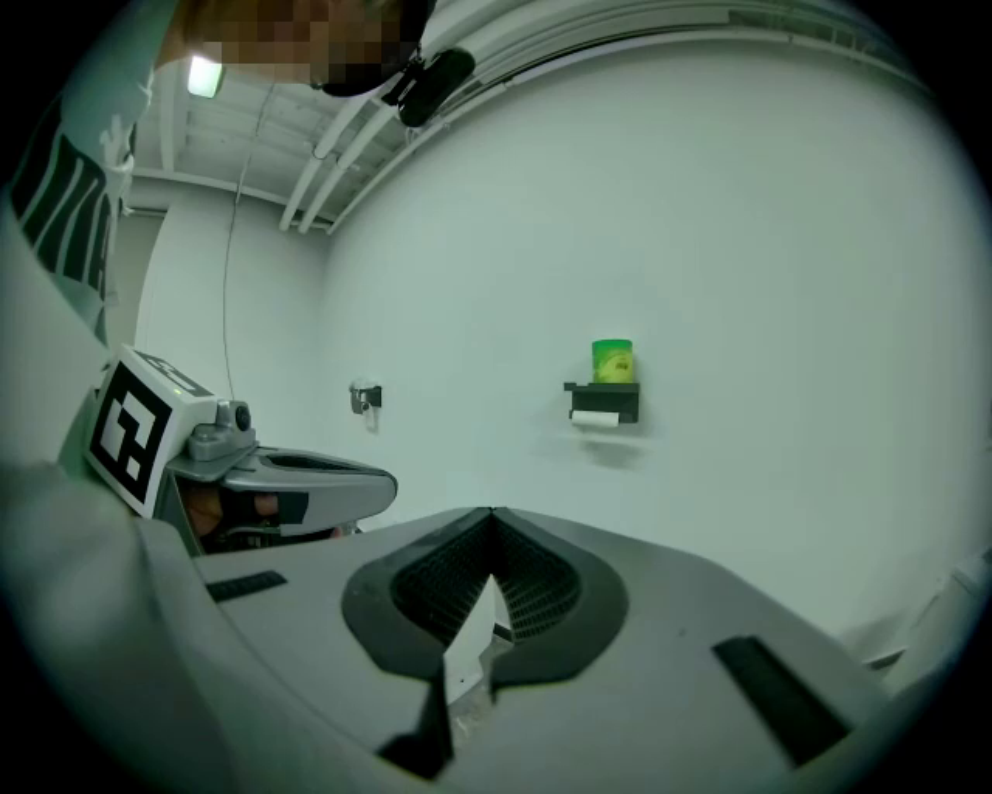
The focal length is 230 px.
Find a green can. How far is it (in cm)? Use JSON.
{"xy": [614, 360], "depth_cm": 46.5}
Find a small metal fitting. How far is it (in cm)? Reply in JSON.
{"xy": [365, 396], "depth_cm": 114.6}
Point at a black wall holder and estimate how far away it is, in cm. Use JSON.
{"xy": [603, 405], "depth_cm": 51.1}
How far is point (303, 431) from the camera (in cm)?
176.5
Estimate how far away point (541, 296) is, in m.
0.649
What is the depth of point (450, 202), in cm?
87.8
